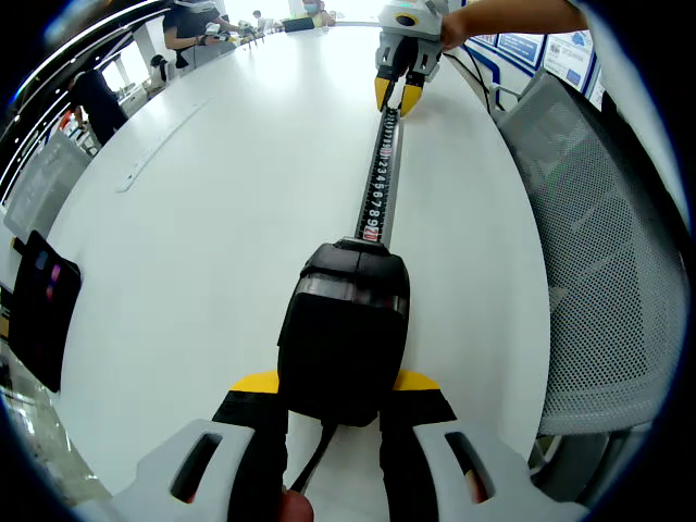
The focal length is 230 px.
The extra depth of point (203, 395) over point (239, 414) is 3 inches.
Of point (419, 198) and point (176, 358), the one with the larger depth is point (419, 198).
Depth-wise, of point (469, 183) and point (364, 220), the nearer is point (364, 220).
From the viewpoint of this photo, point (469, 347) is 6 inches away.
